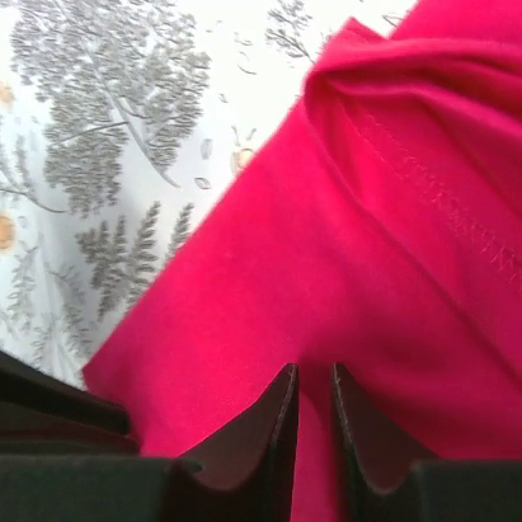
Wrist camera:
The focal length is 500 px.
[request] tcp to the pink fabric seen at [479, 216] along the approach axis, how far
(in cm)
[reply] 1.8cm
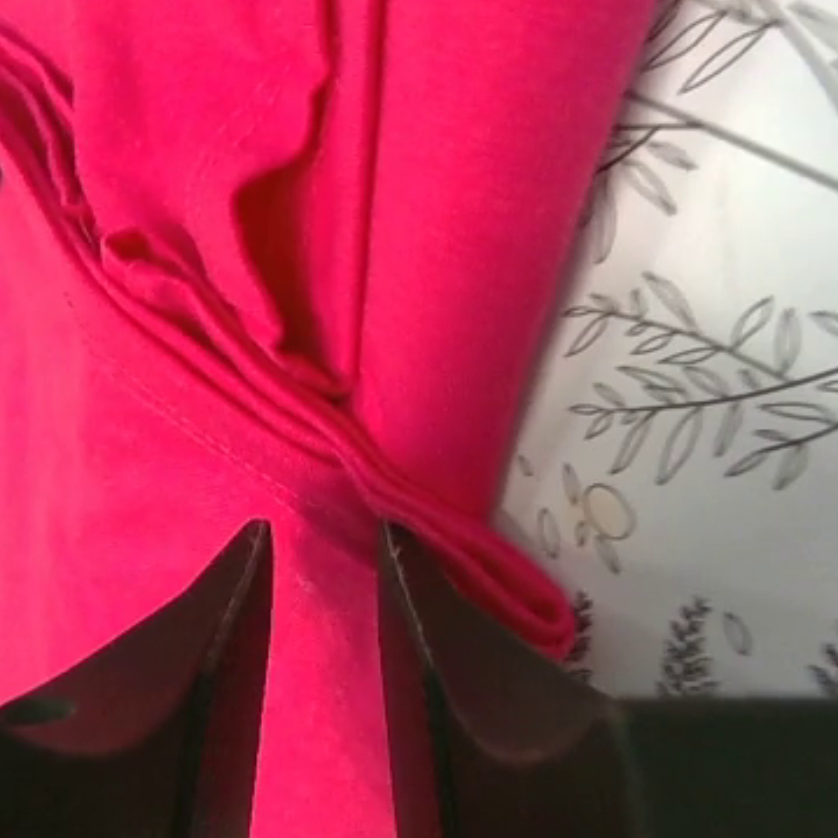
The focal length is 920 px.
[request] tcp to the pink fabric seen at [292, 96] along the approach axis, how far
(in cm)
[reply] 5.1cm
